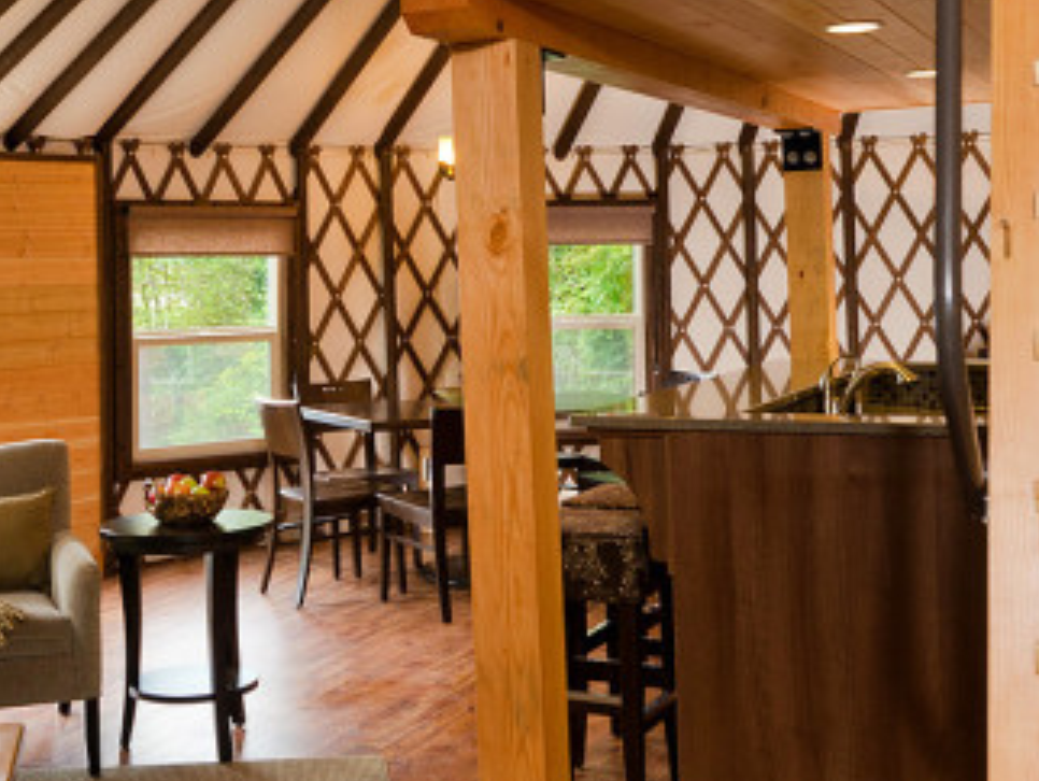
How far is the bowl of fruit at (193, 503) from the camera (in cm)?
414.1
